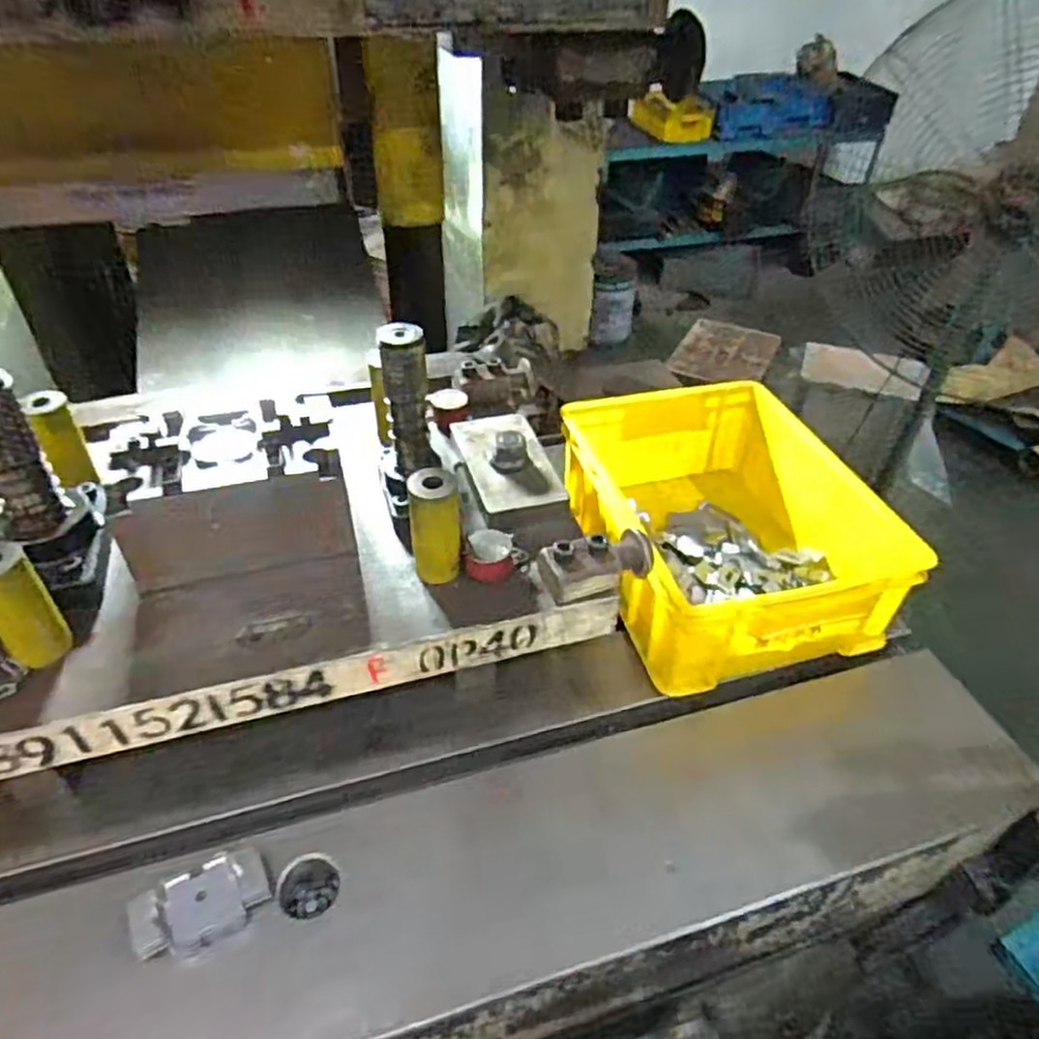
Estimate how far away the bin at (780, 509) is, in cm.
79.1
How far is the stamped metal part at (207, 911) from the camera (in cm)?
52.4
